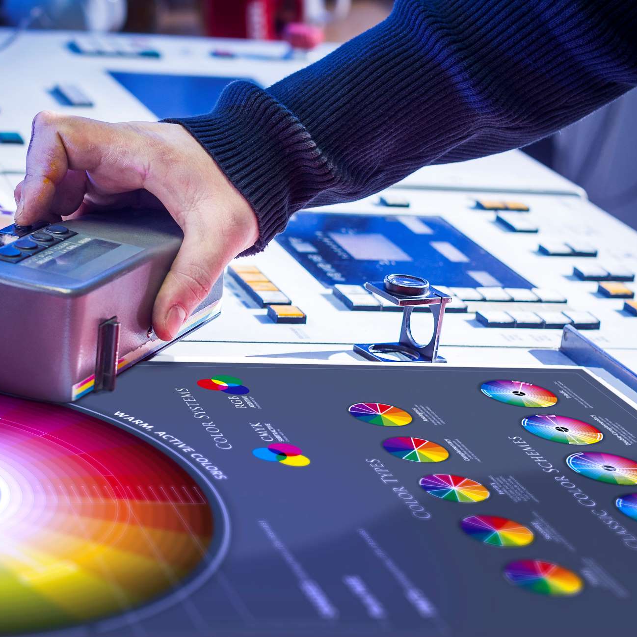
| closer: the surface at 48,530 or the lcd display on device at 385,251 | surface at 48,530 |
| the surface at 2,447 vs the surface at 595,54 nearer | surface at 2,447 |
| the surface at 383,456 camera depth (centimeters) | 103.2 |
